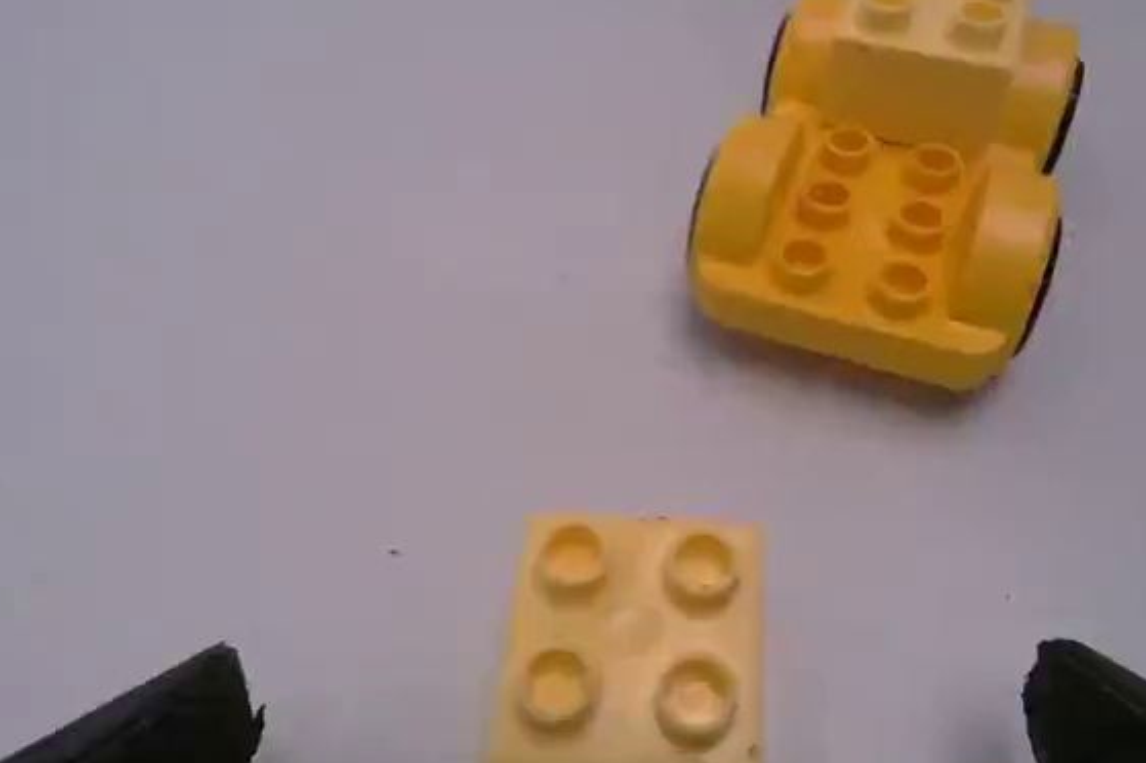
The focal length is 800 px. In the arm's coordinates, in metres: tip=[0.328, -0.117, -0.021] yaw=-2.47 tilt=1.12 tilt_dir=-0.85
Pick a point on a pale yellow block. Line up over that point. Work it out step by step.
Pale yellow block: pixel (927, 52)
Spot straight below the gripper: (642, 688)
Offset right in the image ≈ 0.052 m
Offset up in the image ≈ 0.102 m
Image right, in the arm's axes = (cos(yaw), sin(yaw)) = (cos(-2.47), sin(-2.47)) = (-0.783, -0.622)
Image up, in the arm's axes = (-sin(yaw), cos(yaw)) = (0.622, -0.783)
Move = offset right × image right + offset up × image up = 0.052 × (-0.783, -0.622) + 0.102 × (0.622, -0.783) = (0.023, -0.112) m
Target = tip + move = (0.328, -0.117) + (0.023, -0.112) = (0.351, -0.229) m
Distance to move = √(0.023² + (-0.112)²) = 0.114 m
Lined up before moving (within 0.02 m)? 0.114 ≥ 0.02, so no
